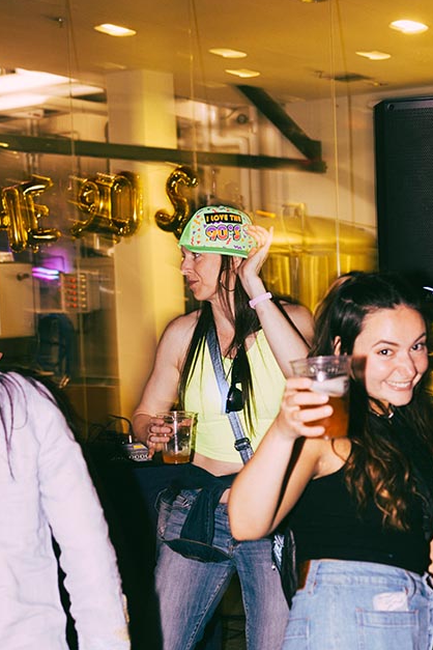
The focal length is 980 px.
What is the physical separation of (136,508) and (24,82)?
4529 millimetres

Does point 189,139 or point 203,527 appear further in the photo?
point 189,139

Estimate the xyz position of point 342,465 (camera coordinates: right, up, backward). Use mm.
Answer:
(254, -284, -1968)

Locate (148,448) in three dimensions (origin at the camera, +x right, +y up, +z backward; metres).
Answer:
(-0.26, -0.46, -3.68)

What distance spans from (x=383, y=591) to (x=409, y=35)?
16.2ft

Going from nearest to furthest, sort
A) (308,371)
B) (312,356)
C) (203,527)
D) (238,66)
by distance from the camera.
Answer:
1. (308,371)
2. (312,356)
3. (203,527)
4. (238,66)

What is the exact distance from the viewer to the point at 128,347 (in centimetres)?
738

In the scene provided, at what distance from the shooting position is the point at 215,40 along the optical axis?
6305 mm

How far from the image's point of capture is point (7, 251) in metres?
7.36

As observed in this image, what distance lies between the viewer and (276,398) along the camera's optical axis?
3046 millimetres

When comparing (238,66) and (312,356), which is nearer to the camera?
(312,356)

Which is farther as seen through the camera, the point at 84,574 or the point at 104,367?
the point at 104,367

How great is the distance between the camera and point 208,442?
308 cm

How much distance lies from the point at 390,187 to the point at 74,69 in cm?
389

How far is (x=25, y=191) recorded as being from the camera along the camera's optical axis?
22.9 ft

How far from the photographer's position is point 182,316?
11.0ft

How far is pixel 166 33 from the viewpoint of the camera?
6.32 metres

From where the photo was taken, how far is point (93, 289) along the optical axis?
7.34 meters

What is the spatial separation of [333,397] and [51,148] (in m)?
5.87

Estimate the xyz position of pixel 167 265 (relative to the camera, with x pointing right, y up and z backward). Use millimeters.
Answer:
(-362, 435, -7207)

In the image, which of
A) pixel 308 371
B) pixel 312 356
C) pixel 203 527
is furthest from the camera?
pixel 203 527

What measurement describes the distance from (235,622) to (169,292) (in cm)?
314

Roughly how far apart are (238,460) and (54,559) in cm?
123
